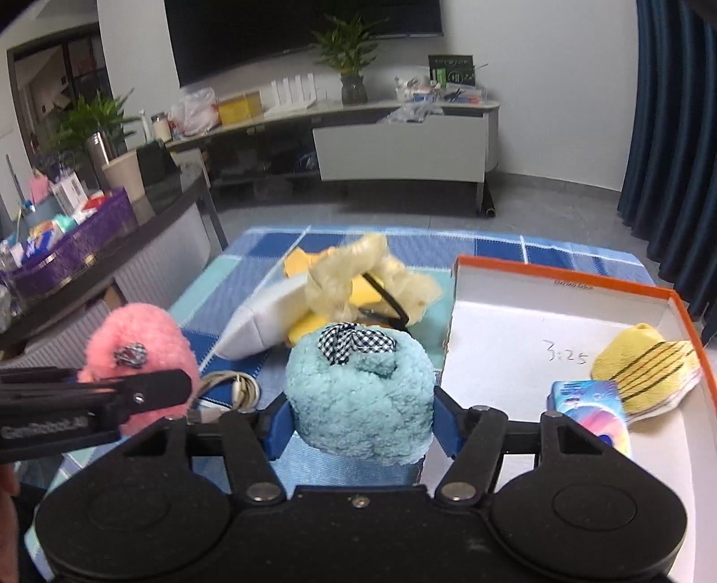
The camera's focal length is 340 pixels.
1. What depth does the camera see the orange-rimmed white box at, in meters?
0.272 meters
2. What depth does the camera see the fluffy teal scrunchie at, in meters?
0.118 meters
3. What depth does the camera see the small colourful packet at, in meters?
0.172 meters
4. How wide is the fluffy teal scrunchie, for grasping purposes, in meters?
0.056 meters
